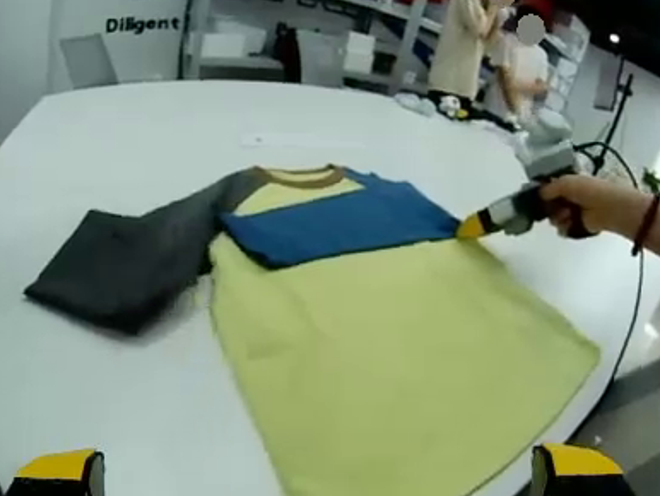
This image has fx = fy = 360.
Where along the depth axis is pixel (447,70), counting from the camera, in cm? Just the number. 169.3
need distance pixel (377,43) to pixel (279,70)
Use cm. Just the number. 111.0
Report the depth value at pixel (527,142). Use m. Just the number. 0.365
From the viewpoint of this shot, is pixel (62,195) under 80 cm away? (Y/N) Y
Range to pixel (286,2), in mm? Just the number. 2371
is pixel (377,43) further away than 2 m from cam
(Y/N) Y
